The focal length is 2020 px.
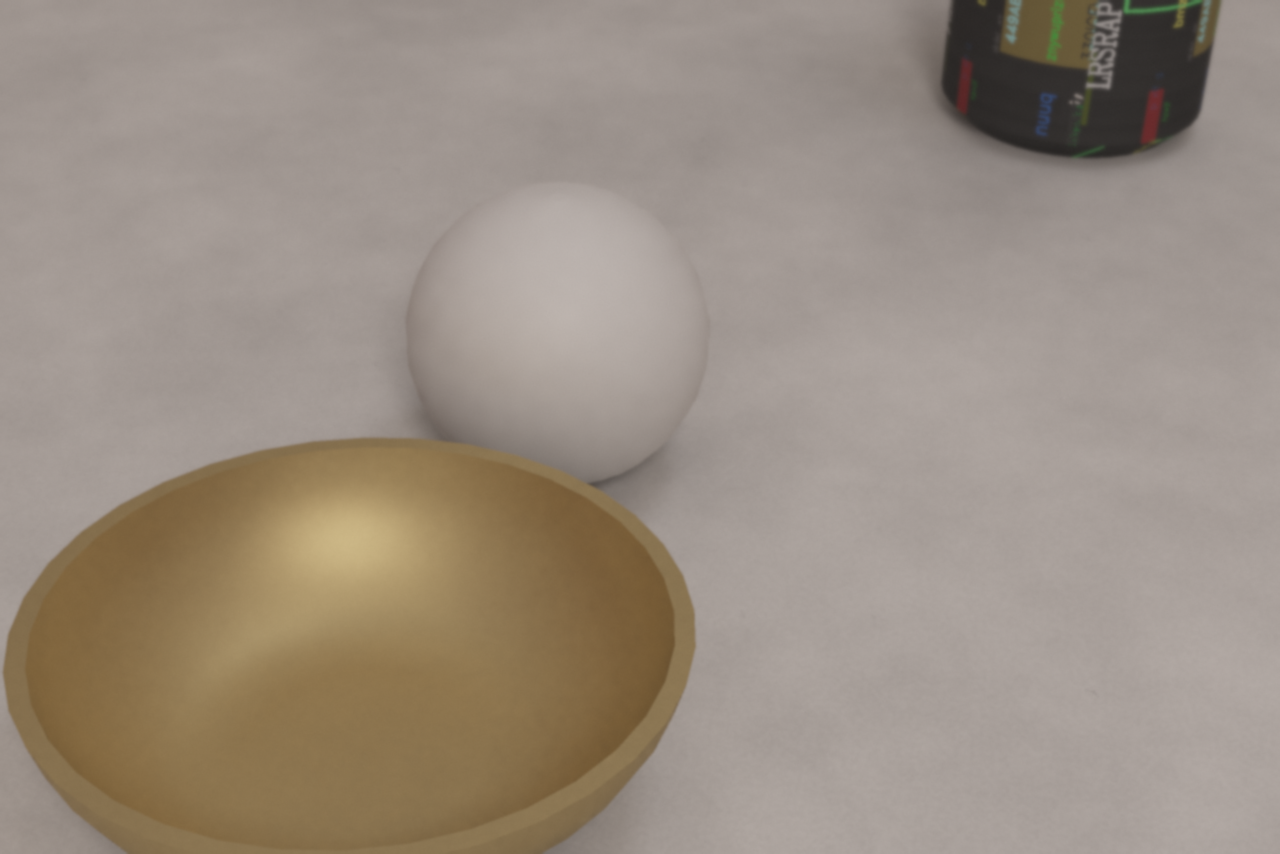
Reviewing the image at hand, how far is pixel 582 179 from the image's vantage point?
18.89 inches

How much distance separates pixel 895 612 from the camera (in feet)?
1.120

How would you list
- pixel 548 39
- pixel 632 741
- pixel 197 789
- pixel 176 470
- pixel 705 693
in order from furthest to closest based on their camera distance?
pixel 548 39
pixel 176 470
pixel 705 693
pixel 197 789
pixel 632 741

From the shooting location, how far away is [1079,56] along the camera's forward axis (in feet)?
1.563

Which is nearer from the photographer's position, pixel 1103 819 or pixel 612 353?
pixel 1103 819

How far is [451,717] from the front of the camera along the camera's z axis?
31.0 centimetres

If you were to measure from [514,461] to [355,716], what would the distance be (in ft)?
0.159

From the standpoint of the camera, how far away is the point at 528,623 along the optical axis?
1.057 ft

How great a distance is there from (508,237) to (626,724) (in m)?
0.092

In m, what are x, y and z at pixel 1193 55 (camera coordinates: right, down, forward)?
(0.133, -0.089, 0.485)

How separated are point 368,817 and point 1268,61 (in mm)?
370

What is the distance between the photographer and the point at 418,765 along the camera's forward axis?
0.987 feet

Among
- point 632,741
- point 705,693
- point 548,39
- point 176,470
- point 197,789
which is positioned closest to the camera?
point 632,741

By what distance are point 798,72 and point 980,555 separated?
0.217m

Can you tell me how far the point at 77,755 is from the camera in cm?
28.3

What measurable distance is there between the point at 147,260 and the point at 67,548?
149mm

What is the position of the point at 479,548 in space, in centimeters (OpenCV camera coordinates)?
(-2.6, 2.0, 32.9)

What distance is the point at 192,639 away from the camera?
0.316 metres

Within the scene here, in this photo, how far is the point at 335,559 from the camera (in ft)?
1.083

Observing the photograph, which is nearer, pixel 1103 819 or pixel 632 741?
pixel 632 741

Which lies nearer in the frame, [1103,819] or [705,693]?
[1103,819]

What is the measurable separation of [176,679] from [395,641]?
0.035m

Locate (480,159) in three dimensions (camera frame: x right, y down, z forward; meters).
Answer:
(-0.039, -0.065, 0.488)
